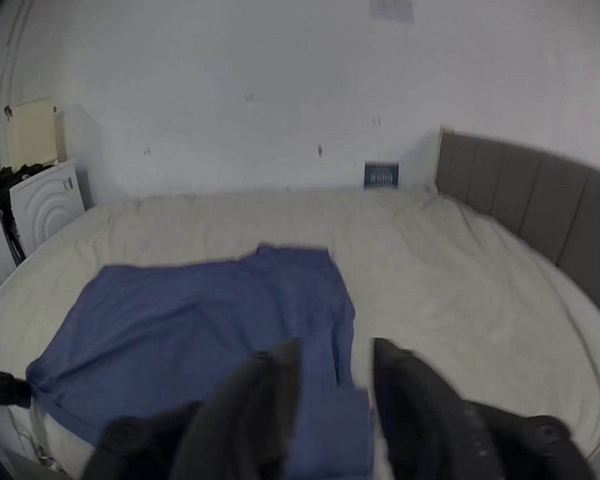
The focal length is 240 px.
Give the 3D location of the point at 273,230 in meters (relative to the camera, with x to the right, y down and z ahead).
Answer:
(-0.077, -0.027, 0.698)

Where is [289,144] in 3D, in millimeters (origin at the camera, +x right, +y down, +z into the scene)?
(-60, -452, 1088)

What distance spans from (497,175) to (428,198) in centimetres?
32.9

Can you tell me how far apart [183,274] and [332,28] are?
3.781 ft

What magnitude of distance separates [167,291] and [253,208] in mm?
489

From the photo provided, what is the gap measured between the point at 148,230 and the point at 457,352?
0.934m

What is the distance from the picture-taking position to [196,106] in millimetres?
1019

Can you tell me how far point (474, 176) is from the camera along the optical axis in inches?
26.42

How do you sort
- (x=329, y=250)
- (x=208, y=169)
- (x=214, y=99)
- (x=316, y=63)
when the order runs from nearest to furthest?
(x=329, y=250) < (x=316, y=63) < (x=214, y=99) < (x=208, y=169)

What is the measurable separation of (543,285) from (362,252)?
438mm

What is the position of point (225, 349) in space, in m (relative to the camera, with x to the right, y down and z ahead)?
(-0.121, 0.170, 0.344)

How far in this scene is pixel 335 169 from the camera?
3.701 feet

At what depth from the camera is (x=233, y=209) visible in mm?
891

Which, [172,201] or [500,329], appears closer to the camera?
[500,329]

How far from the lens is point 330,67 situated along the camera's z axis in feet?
2.968

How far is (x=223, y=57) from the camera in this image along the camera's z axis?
0.904m

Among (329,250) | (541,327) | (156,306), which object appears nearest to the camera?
(541,327)

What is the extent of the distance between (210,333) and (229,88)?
1.078m

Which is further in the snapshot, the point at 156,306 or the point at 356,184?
the point at 356,184

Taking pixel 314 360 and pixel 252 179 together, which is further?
pixel 252 179

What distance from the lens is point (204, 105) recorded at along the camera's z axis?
3.338 feet

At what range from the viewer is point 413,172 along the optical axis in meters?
1.094

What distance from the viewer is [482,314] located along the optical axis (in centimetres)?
32.7
